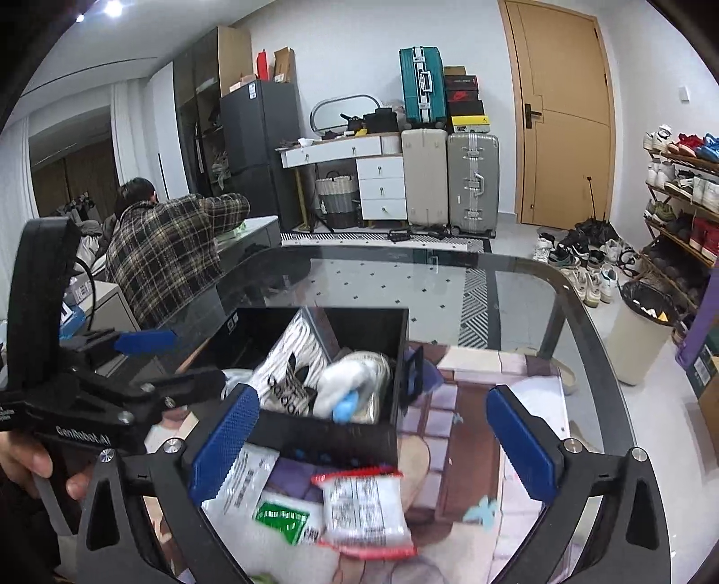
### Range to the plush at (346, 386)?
Roughly 152 millimetres

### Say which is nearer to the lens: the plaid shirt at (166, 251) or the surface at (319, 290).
The surface at (319, 290)

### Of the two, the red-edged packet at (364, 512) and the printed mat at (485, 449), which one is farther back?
The printed mat

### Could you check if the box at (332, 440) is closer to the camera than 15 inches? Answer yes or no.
Yes

